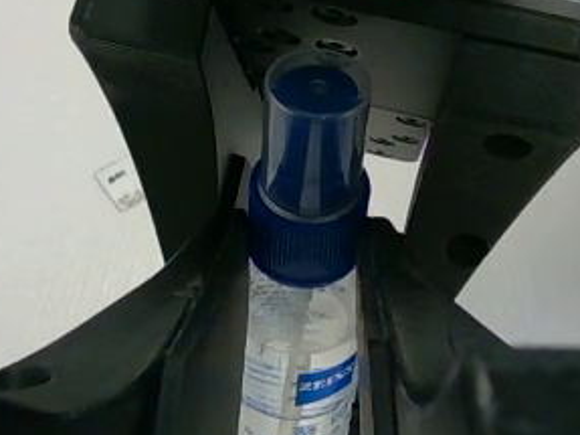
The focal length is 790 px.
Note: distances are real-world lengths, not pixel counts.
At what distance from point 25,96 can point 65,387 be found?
48.1 cm

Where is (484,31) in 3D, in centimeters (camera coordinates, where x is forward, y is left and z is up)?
(11.6, -2.9, 2.8)

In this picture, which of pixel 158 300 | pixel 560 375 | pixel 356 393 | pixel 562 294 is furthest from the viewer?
pixel 562 294

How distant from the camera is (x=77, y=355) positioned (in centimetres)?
8.6

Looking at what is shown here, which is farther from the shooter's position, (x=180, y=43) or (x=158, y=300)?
(x=180, y=43)

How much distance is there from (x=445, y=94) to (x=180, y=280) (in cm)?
5.1

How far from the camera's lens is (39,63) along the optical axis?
534 mm

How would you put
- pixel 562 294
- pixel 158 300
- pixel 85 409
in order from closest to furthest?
pixel 85 409 → pixel 158 300 → pixel 562 294

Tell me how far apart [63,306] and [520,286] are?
256 mm

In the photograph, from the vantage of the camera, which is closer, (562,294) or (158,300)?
(158,300)

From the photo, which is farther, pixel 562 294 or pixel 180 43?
pixel 562 294

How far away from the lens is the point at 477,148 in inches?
5.08

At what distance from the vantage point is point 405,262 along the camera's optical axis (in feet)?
0.38

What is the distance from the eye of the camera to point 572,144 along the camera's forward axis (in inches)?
4.77

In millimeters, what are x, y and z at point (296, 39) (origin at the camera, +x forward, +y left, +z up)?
(141, -1, 32)

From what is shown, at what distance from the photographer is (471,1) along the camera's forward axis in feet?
0.38

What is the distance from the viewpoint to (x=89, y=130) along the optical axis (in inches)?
19.91

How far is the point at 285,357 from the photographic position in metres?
0.17

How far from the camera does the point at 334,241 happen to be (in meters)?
0.14

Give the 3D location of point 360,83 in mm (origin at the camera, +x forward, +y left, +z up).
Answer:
(129, -12, 22)

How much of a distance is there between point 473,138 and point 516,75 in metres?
0.01

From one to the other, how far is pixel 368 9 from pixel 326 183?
30mm

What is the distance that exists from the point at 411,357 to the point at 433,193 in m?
0.06
